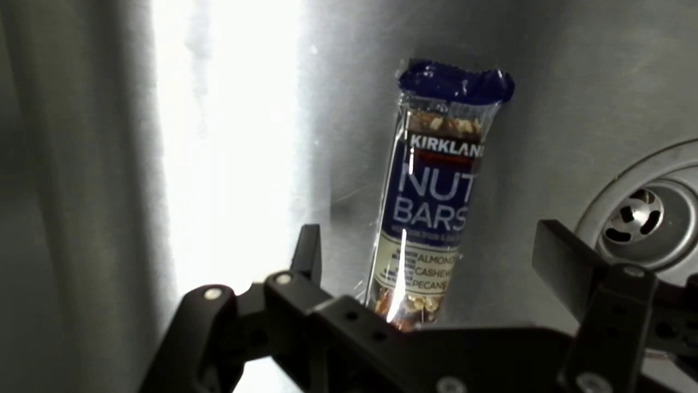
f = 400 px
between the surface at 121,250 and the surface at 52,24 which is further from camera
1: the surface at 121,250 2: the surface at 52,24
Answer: 1
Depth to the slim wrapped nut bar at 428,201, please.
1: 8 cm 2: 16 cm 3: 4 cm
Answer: 2
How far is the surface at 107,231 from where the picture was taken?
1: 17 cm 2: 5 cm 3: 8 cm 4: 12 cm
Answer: 1
